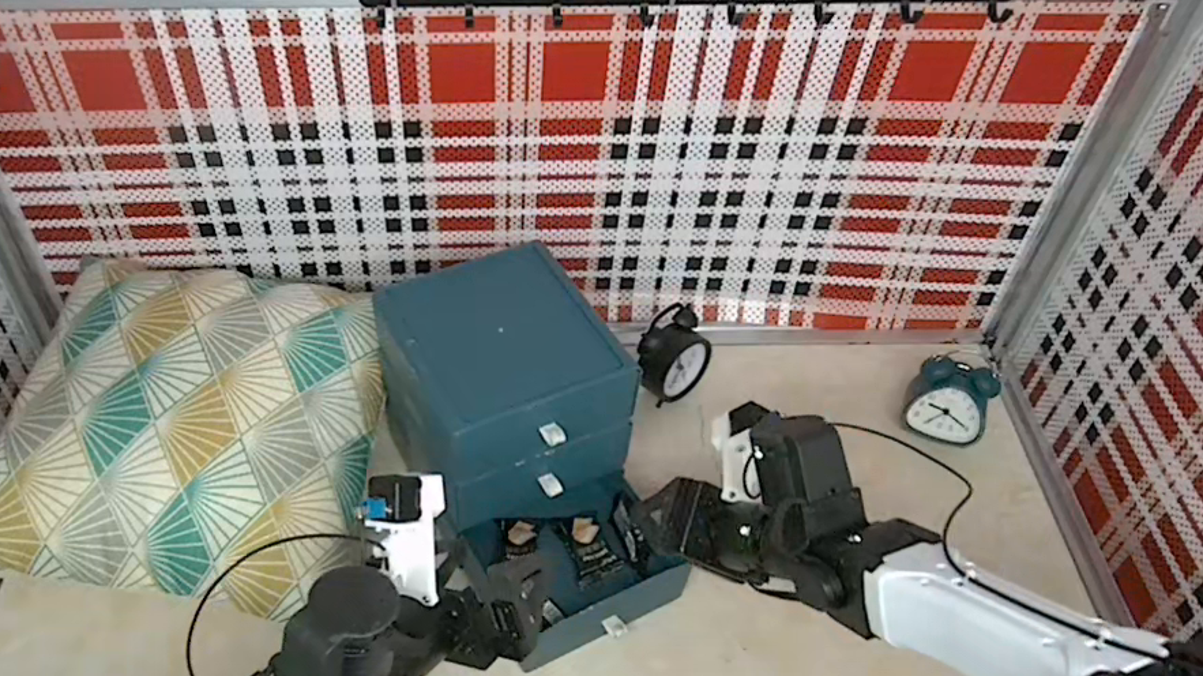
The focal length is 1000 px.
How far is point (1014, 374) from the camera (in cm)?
126.5
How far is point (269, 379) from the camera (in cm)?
99.2
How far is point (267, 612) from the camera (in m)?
0.91
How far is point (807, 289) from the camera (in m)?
1.26
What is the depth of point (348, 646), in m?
0.59
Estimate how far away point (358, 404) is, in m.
1.03
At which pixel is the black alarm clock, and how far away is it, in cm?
(673, 355), 112.3 cm
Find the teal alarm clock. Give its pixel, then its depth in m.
(948, 400), 1.092 m
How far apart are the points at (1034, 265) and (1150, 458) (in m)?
0.27
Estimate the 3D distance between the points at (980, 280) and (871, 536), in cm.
68.3
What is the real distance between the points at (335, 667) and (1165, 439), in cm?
87.0
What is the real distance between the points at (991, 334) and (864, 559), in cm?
75.2
